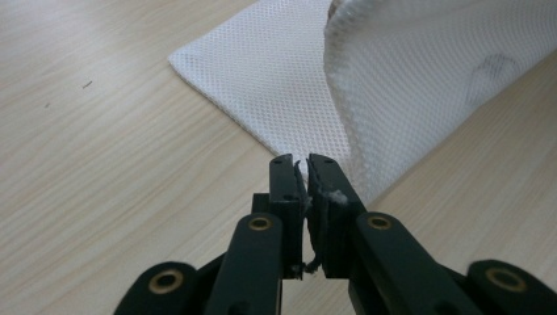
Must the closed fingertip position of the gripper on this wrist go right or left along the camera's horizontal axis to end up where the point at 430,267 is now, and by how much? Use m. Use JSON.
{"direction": "right", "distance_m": 0.019}

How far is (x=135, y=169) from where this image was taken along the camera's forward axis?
0.644ft

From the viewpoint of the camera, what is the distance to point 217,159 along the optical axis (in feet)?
0.656

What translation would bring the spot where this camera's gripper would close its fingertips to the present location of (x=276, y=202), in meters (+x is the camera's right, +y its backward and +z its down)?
(-0.010, 0.037, 0.005)

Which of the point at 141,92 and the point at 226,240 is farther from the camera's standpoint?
the point at 141,92

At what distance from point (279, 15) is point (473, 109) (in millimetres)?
187

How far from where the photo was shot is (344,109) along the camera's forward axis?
130 millimetres

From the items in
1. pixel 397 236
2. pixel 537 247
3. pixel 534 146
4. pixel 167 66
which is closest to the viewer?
pixel 397 236

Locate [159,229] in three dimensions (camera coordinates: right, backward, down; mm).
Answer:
(-74, -177, 44)

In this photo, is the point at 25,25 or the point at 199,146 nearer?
the point at 199,146

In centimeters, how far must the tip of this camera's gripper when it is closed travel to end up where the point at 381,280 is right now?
6.2

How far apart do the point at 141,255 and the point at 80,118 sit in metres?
0.123

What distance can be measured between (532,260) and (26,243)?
0.302 meters

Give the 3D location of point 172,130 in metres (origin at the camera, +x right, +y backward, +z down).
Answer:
(-0.079, -0.212, -0.020)

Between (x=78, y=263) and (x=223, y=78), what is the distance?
0.531 ft

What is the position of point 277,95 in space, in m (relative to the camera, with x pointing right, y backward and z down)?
(-0.001, -0.225, -0.049)

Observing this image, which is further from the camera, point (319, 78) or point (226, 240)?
point (319, 78)

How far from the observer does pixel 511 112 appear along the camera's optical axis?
0.701 feet

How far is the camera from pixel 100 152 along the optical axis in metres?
0.203

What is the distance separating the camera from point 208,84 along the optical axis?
0.230 meters

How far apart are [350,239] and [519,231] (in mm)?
165

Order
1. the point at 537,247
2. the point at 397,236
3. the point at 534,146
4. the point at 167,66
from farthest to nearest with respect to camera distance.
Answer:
the point at 167,66 > the point at 534,146 > the point at 537,247 > the point at 397,236

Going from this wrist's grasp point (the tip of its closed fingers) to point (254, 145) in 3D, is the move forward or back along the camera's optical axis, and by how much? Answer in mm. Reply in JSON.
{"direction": "forward", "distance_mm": 91}

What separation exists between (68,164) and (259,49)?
17.2 cm

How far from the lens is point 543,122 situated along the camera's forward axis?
208 millimetres

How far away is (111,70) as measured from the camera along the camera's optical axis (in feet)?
0.794

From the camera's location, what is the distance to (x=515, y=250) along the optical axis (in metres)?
0.168
